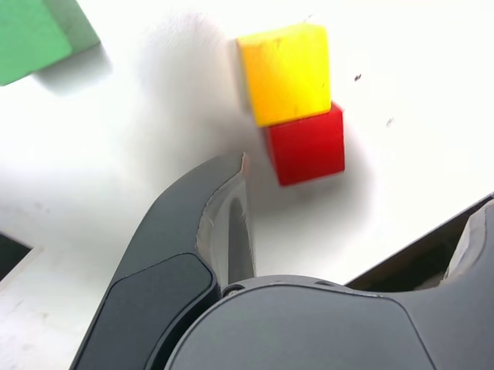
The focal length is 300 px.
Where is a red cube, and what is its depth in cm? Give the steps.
Position in the image: (307, 147)
Endpoints: (272, 158), (344, 135)
Size in pixels = sqrt((344 - 272)^2 + (158 - 135)^2) = 76 px
Actual size ≈ 4.0 cm
Depth = focal length * actual size / size in pixels = 300 * 4.0 / 76 = 15.8 cm
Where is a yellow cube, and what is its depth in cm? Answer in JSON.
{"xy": [285, 74], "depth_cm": 14.0}
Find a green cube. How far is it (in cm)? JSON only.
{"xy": [32, 35], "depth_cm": 12.4}
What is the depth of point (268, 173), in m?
0.219
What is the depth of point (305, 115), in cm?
15.1
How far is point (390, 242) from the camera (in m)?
0.269
